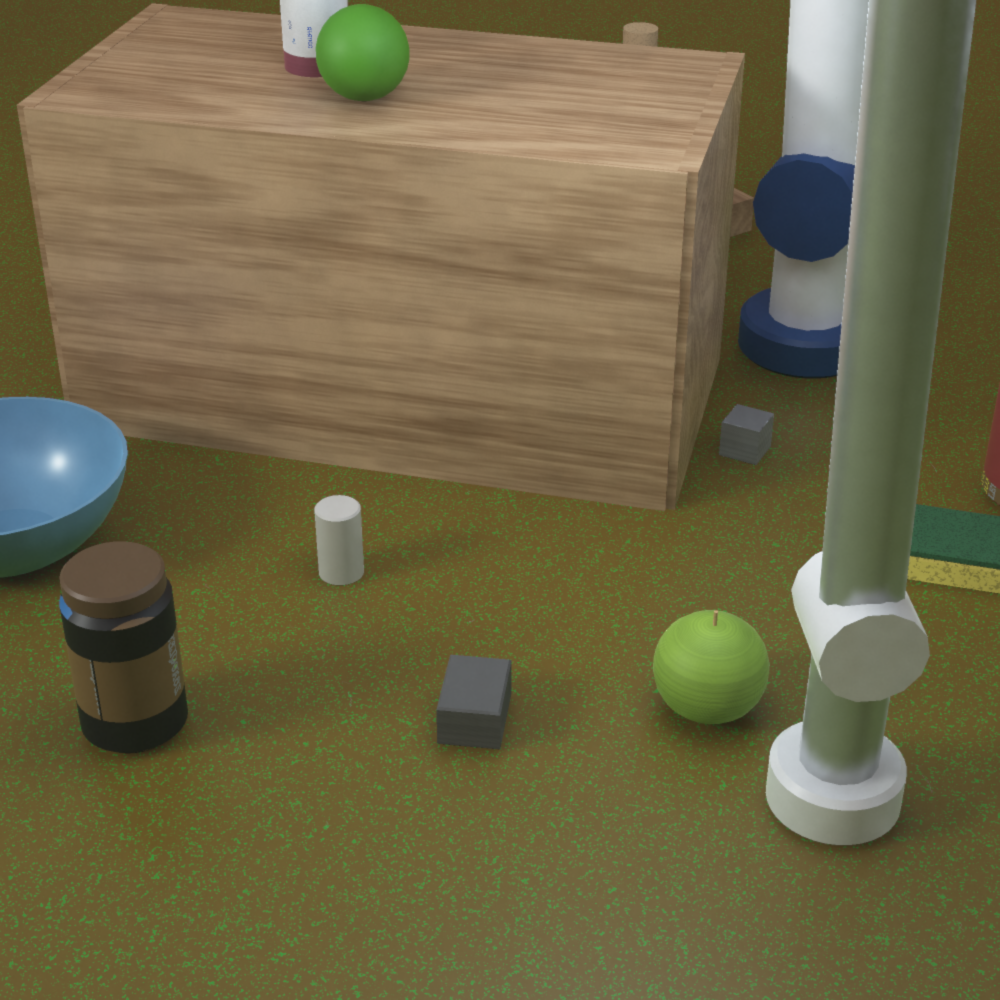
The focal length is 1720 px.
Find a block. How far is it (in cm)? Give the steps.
Location: (746, 434)
Endpoints: (739, 460), (753, 408)
Span in pixels = √((753 − 739)² + (460 − 408)²) = 54 px
True span ≈ 4.2 cm
Depth = focal length × true span / span in pixels = 1720 × 4.2 / 54 = 133.8 cm
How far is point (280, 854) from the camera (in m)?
0.984
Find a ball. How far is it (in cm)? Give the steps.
Location: (362, 52)
Endpoints: (316, 52), (408, 52)
Span in pixels = 408 − 316 = 92 px
True span ≈ 6.4 cm
Depth = focal length × true span / span in pixels = 1720 × 6.4 / 92 = 119.7 cm
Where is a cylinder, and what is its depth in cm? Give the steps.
Location: (339, 540)
Endpoints: (336, 495), (342, 584)
Span in pixels = √((342 − 336)² + (584 − 495)²) = 89 px
True span ≈ 6.2 cm
Depth = focal length × true span / span in pixels = 1720 × 6.2 / 89 = 119.8 cm
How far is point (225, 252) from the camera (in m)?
1.248
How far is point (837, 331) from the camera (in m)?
1.436
